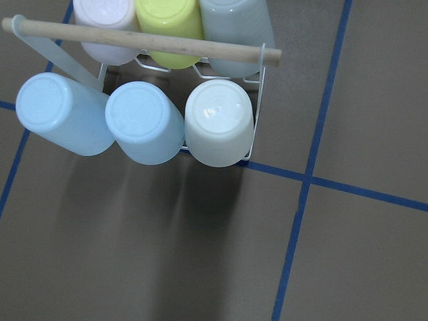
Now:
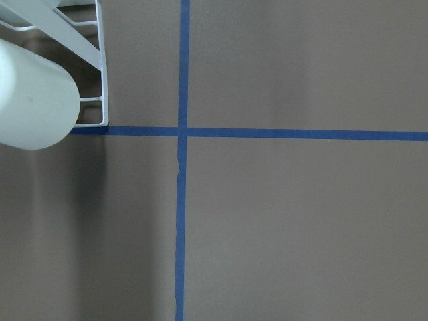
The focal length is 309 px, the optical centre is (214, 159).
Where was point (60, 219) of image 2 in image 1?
[192, 226]
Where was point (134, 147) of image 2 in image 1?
[265, 182]
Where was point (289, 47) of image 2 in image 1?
[410, 130]
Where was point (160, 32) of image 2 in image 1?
[305, 98]
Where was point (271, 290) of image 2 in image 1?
out of view
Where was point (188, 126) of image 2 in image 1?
[313, 175]
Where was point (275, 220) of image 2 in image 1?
[374, 273]
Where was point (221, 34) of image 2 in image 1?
[354, 109]
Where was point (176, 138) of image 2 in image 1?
[301, 182]
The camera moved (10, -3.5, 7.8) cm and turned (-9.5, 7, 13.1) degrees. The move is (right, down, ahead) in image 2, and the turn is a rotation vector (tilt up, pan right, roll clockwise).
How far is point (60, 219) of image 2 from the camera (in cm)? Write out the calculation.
Match in image 1: (192, 226)
Lens distortion: small
Corrected for the turn = (192, 226) rotated by (9.5, -7, -13.1) degrees = (165, 182)
Shift in x = 165 − 60 = 105 px
Pixels from centre = 165 − 214 = -49 px
Depth = (focal length × move right − pixels from centre × move ahead) ÷ shift = (309 × 10 − (-49) × 7.8) ÷ 105 = (3090 − (-382.2)) ÷ 105 = 3472.2 ÷ 105 = 33.1 cm
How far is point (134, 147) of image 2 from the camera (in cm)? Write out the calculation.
Match in image 1: (265, 182)
Lens distortion: small
Corrected for the turn = (265, 182) rotated by (9.5, -7, -13.1) degrees = (225, 123)
Shift in x = 225 − 134 = 91 px
Pixels from centre = 225 − 214 = 11 px
Depth = (focal length × move right − pixels from centre × move ahead) ÷ shift = (309 × 10 − 11 × 7.8) ÷ 91 = (3090 − 85.8) ÷ 91 = 3004.2 ÷ 91 = 33.0 cm
